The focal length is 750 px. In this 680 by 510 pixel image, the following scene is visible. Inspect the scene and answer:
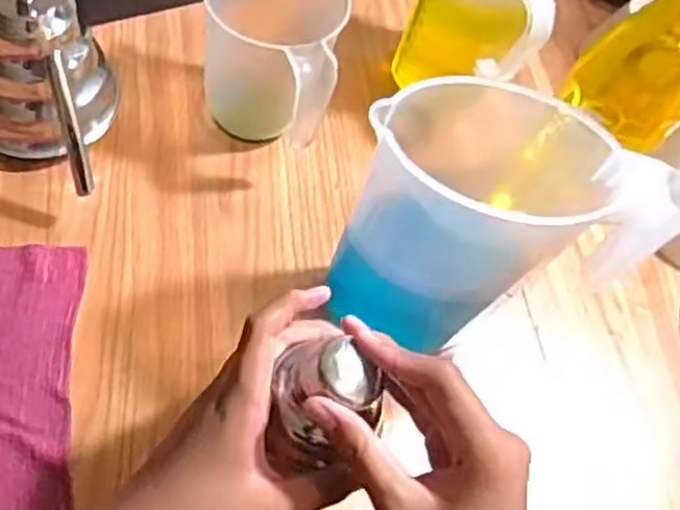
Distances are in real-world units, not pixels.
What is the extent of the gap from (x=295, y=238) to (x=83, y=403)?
0.744 ft

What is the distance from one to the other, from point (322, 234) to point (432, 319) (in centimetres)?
12.3

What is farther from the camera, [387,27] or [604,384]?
[387,27]

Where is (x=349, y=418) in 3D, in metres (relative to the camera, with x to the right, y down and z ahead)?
(0.002, 0.084, 0.392)

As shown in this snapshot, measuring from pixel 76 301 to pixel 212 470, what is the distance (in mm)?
234

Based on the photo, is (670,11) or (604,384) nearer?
(670,11)

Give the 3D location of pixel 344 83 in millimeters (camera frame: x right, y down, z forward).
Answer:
(-1, -167, 750)

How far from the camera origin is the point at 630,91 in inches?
22.63

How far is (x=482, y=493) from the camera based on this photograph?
0.374 m

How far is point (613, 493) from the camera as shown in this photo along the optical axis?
60.9 centimetres

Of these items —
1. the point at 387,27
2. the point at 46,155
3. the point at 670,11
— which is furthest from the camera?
the point at 387,27

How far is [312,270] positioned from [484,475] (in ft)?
0.958

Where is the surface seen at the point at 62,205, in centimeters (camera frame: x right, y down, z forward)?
(-23.8, -4.2, 60.6)

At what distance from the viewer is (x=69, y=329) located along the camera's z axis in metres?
0.552

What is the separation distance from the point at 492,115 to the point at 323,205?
0.643ft

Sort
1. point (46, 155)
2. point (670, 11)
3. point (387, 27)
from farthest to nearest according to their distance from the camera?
point (387, 27), point (46, 155), point (670, 11)

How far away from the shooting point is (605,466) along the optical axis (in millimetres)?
619

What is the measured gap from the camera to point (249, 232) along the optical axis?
0.637m

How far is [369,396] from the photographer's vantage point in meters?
0.409

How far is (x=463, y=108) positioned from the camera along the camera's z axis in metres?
0.738

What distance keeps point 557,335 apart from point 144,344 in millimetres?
333

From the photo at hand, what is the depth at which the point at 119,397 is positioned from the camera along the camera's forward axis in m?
0.536
